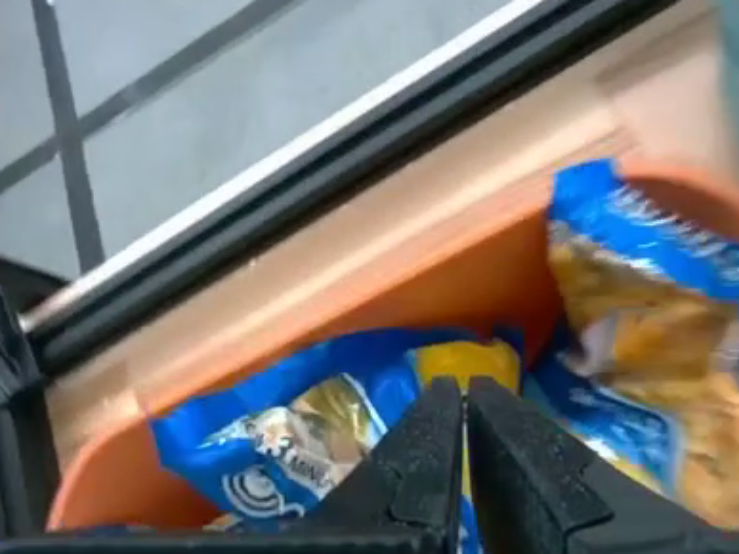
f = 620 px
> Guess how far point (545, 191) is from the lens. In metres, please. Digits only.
0.148
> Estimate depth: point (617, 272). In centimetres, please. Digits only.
12.9
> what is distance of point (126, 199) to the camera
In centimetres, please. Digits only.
151.1
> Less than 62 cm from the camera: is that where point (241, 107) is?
No
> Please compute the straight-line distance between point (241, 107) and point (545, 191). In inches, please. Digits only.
55.0
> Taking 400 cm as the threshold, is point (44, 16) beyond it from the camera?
No
